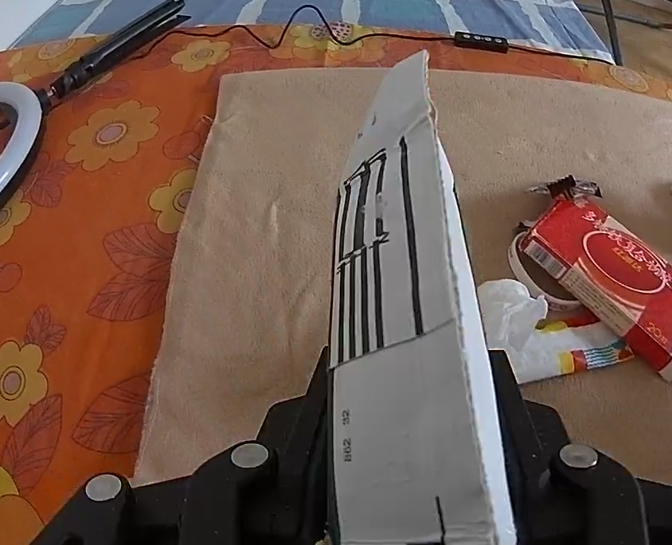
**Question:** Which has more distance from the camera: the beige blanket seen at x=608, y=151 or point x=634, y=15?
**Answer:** point x=634, y=15

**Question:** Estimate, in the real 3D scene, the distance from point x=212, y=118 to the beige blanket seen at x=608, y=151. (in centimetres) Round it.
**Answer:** 39

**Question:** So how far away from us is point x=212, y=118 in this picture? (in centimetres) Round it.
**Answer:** 44

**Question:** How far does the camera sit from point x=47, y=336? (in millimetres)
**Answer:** 315

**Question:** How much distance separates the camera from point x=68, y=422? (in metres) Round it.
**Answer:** 0.28

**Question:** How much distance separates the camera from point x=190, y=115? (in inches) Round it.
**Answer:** 18

